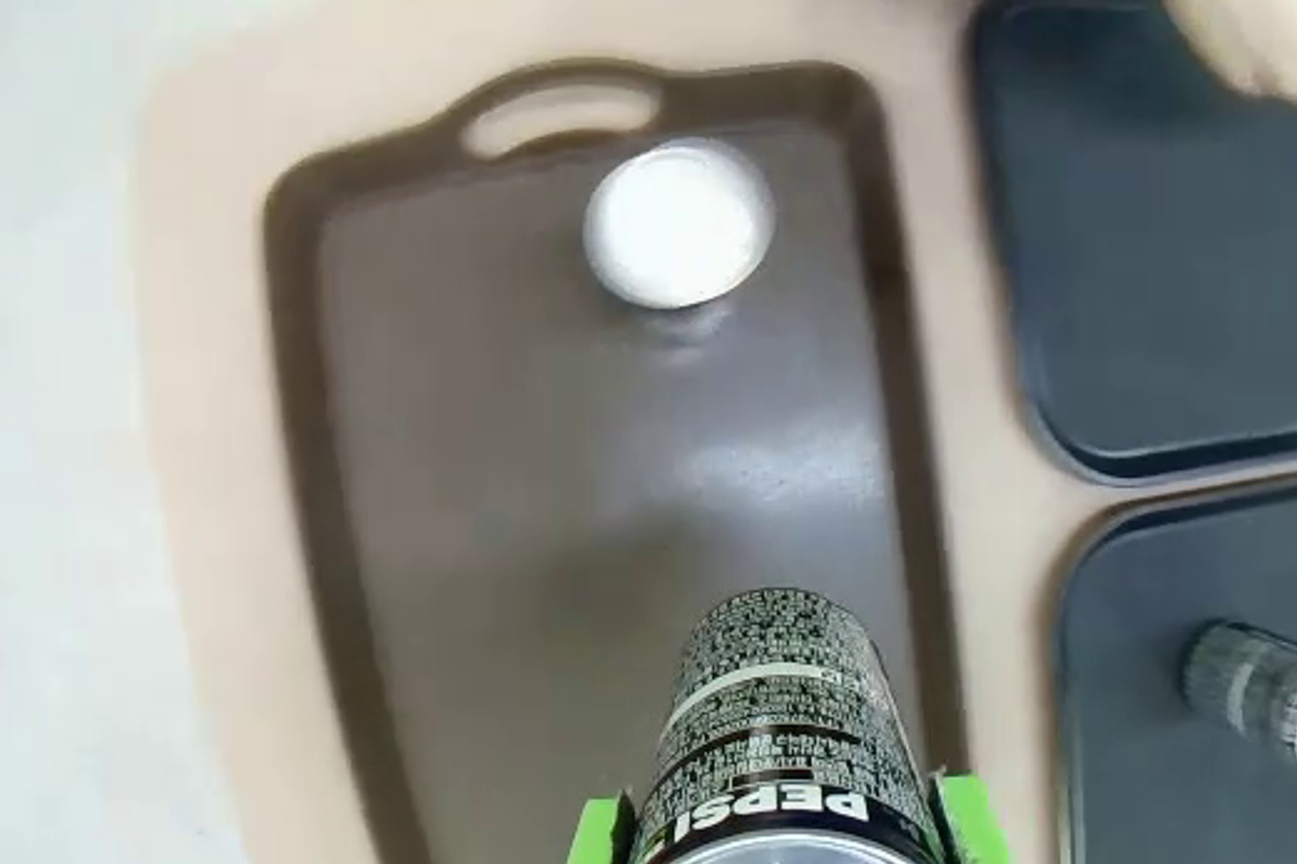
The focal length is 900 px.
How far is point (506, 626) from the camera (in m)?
0.403
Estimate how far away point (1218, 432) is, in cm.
41.3
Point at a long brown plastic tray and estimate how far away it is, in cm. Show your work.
Pixel: (546, 469)
Edge pixels: (306, 546), (927, 440)
Size in pixels = √((927 − 306)² + (546 − 440)²) = 630 px
True size ≈ 28.5 cm
Depth = focal length × true size / size in pixels = 900 × 28.5 / 630 = 40.7 cm
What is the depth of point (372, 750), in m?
0.394
